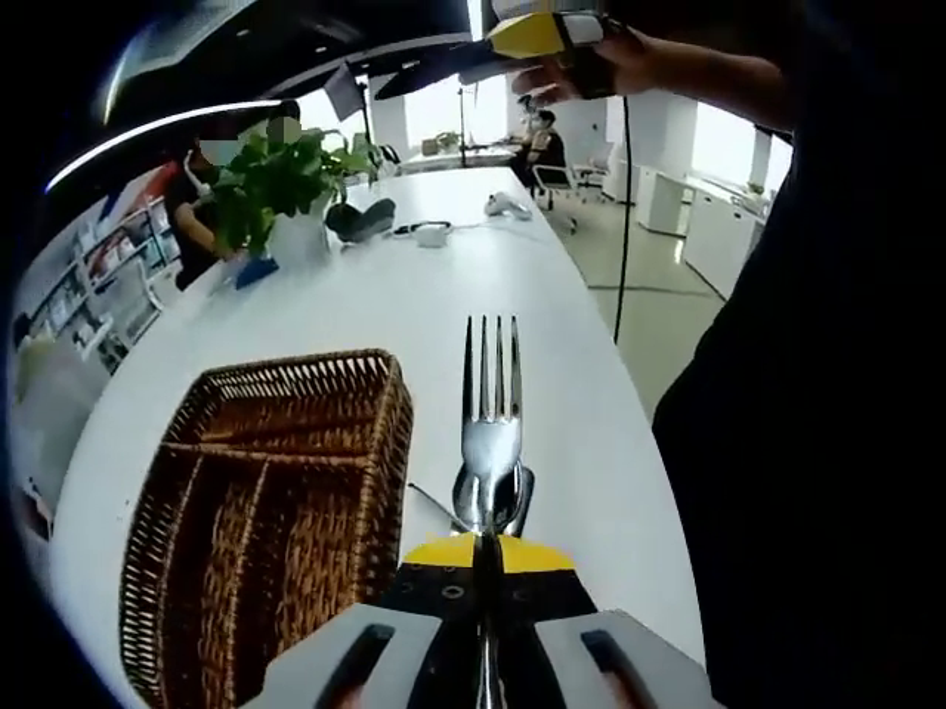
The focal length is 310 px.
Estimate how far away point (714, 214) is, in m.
1.700
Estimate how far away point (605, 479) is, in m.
0.209
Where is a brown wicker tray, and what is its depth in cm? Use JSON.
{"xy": [268, 520], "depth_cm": 15.8}
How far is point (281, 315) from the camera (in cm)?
40.0
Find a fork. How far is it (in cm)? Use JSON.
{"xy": [488, 488], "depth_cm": 12.9}
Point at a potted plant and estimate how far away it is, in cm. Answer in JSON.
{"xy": [274, 192], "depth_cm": 39.4}
